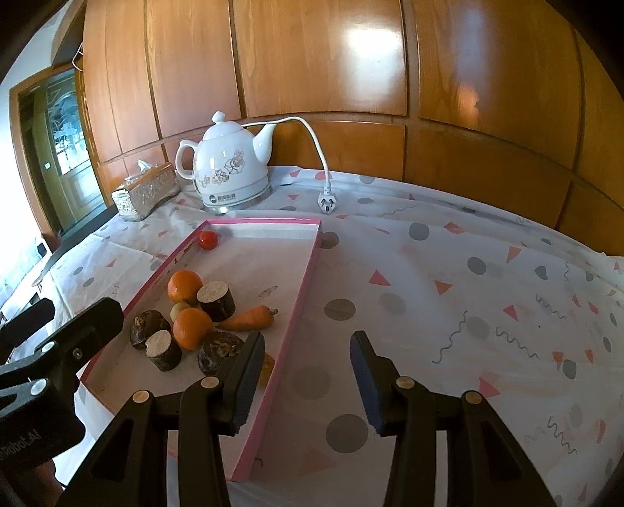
**please estimate depth for the surface at (264, 288)
Give it in cm. Tell me briefly.**
26.2 cm from the camera.

**camera to the surface at (113, 353) distance pls
Give it in cm. Tell me briefly.**
Roughly 18.7 cm.

**Find the depth of the surface at (118, 162). Give it in cm. Tell me briefly.**
It's roughly 79.3 cm from the lens.

**i need the depth for the surface at (374, 304)
Give it in cm. Tell me briefly.**
Its depth is about 23.8 cm.

**Depth-wise, which is further back, the surface at (350, 404) or the surface at (338, 118)? Tell me briefly.**
The farther one is the surface at (338, 118).

**How much distance separates the camera from the surface at (232, 403)? Give it in cm. Tell me briefly.**
Its depth is about 6.8 cm.

